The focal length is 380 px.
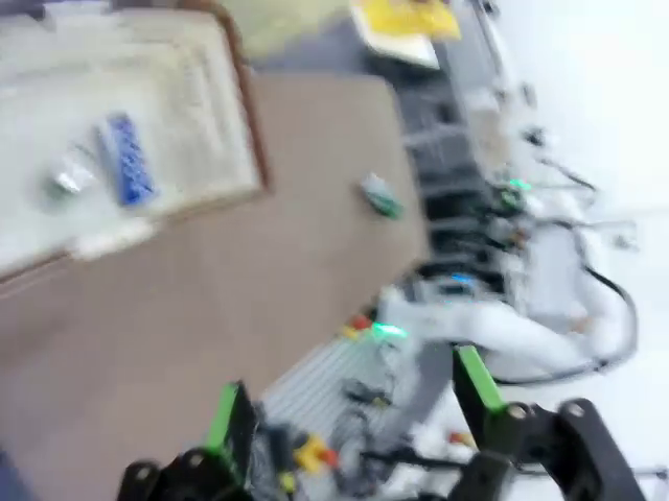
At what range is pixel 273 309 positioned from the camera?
746 millimetres

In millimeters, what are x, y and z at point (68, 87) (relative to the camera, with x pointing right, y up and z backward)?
(-359, 238, -401)

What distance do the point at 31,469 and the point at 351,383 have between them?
3.059ft

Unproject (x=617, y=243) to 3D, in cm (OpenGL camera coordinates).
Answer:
(273.9, 14.2, -284.2)

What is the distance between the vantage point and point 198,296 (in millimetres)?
593

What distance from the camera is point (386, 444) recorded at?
1.257 meters

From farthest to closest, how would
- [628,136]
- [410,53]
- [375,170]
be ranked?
[628,136], [410,53], [375,170]

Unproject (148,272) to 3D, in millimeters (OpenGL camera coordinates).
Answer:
(-262, -21, -518)

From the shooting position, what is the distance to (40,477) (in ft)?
1.063

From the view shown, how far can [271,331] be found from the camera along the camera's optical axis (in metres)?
0.734

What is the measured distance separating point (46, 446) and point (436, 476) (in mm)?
1442

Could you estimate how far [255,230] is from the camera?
2.356 feet

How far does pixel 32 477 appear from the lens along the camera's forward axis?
0.314m

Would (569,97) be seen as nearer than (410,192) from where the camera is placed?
No

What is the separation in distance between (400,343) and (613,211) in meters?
3.011

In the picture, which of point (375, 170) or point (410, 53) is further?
point (410, 53)

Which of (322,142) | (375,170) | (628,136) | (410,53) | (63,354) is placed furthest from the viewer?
(628,136)

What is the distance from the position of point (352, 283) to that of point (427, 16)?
0.994 metres

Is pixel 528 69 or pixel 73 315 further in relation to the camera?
pixel 528 69

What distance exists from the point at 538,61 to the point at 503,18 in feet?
1.801

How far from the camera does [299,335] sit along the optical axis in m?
0.808

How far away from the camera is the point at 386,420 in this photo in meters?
1.260

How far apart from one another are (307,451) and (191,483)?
97.7 centimetres
